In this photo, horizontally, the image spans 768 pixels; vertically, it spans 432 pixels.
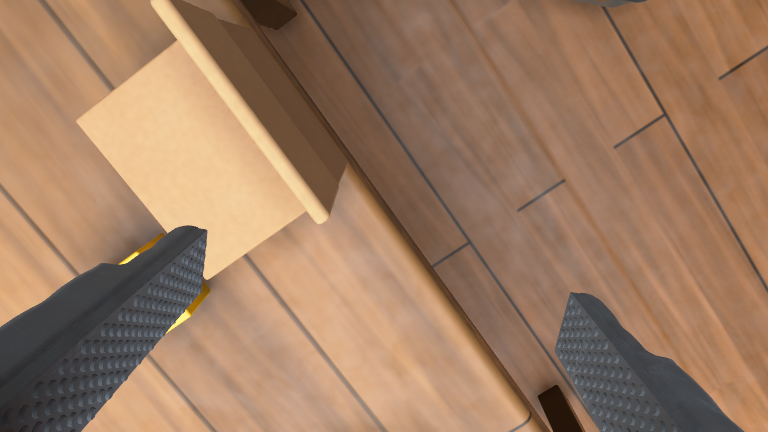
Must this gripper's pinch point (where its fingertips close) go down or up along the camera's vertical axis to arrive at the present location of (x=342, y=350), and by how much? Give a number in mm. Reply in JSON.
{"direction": "down", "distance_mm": 83}

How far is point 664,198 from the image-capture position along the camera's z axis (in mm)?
1235

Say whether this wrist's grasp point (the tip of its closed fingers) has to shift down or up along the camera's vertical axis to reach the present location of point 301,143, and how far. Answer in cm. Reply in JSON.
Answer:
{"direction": "up", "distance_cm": 6.6}

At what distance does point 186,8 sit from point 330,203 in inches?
4.31

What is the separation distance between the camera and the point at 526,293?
4.235 ft

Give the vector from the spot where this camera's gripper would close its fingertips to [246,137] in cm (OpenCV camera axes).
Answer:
(-8.0, -7.2, 12.6)

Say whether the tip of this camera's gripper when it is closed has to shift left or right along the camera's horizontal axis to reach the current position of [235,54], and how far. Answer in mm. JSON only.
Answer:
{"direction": "left", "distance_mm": 77}

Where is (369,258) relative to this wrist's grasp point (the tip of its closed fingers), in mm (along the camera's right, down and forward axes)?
(-12, 6, 248)

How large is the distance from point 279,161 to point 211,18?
0.100 metres

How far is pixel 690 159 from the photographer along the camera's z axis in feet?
3.984

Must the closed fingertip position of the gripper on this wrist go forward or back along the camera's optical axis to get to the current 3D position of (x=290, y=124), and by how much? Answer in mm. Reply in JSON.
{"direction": "forward", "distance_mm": 109}

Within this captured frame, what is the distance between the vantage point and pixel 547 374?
52.71 inches

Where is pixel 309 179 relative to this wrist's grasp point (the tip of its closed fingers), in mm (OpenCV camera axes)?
(-35, -44, 64)

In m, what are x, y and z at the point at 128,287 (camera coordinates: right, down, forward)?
(-0.064, 0.018, 0.146)

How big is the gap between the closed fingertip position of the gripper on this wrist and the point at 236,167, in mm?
166

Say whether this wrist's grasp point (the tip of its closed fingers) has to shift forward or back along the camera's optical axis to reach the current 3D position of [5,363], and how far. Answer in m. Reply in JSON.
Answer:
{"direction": "back", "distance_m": 0.101}

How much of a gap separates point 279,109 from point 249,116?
6.4cm

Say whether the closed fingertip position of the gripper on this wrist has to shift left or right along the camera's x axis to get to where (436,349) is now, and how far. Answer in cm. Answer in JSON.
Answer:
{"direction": "right", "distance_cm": 4.3}

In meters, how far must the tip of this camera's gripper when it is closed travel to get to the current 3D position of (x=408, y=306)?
0.263

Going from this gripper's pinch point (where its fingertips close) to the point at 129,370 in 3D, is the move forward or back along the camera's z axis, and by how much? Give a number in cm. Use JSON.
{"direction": "back", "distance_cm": 5.7}
